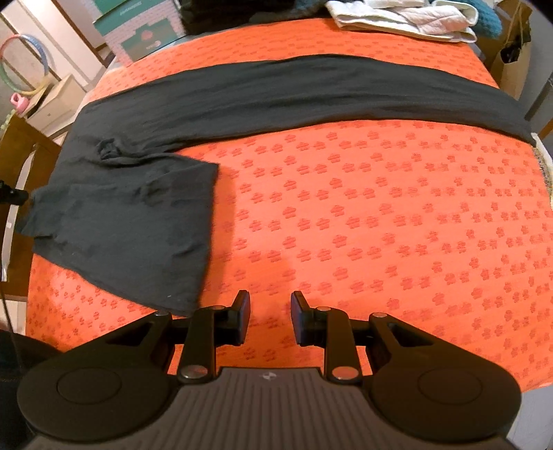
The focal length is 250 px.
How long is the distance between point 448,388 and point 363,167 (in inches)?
9.15

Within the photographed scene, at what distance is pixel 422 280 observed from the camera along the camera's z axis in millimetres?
200

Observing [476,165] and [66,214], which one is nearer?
[476,165]

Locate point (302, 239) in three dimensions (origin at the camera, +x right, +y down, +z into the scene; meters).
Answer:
(0.029, 0.004, 0.233)

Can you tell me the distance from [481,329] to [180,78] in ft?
1.677

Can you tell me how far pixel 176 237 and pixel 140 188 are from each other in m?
0.087

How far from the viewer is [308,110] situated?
27.3cm

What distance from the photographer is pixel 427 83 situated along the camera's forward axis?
257 millimetres

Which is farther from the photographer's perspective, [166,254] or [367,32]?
[367,32]

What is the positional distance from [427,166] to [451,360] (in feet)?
0.784

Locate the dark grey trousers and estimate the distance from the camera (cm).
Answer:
(145, 221), 25.7 cm

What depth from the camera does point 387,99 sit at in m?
0.257

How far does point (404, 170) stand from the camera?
237 mm

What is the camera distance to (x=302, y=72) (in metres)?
0.293

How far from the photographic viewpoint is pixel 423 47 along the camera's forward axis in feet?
0.945

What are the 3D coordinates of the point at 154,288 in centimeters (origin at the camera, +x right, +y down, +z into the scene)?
(-11.7, 5.4, 23.6)

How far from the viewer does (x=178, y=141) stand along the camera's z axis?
28.5 cm

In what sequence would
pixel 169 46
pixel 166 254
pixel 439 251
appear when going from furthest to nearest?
pixel 169 46 → pixel 166 254 → pixel 439 251
